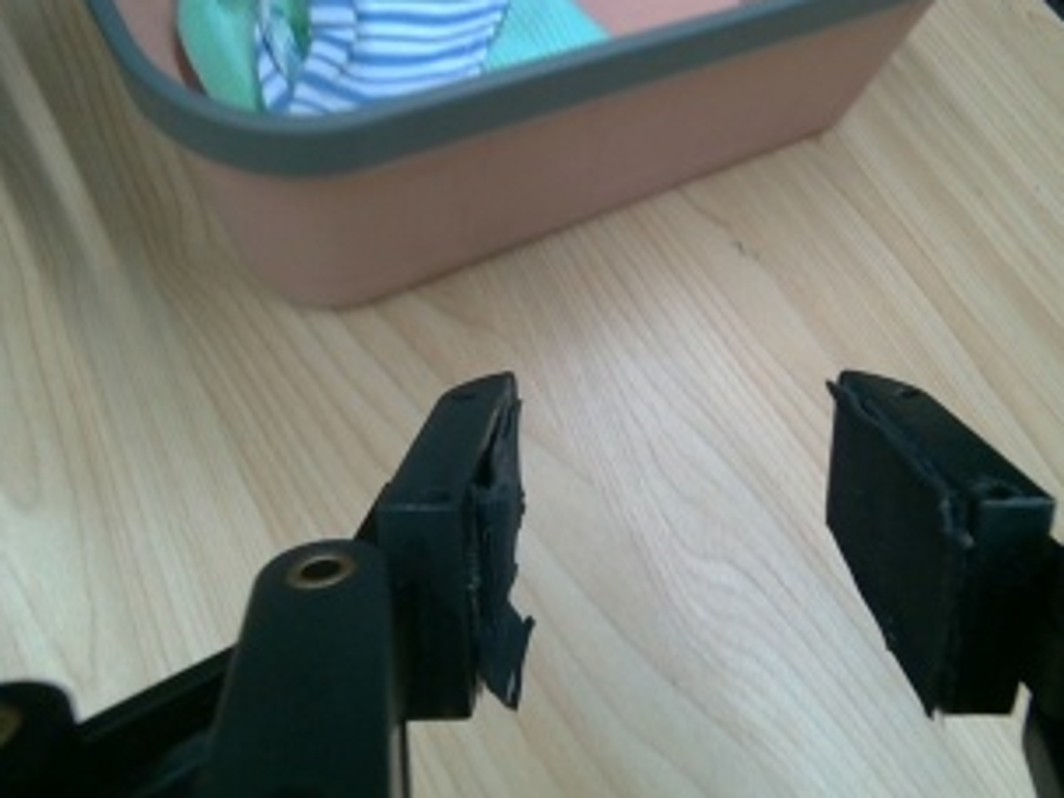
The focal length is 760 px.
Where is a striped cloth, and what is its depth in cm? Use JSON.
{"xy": [404, 12], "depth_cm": 25.3}
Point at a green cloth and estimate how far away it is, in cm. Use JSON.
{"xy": [547, 26], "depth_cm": 26.3}
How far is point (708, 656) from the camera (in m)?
0.215
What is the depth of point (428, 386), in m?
0.231
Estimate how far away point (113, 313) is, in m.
0.221
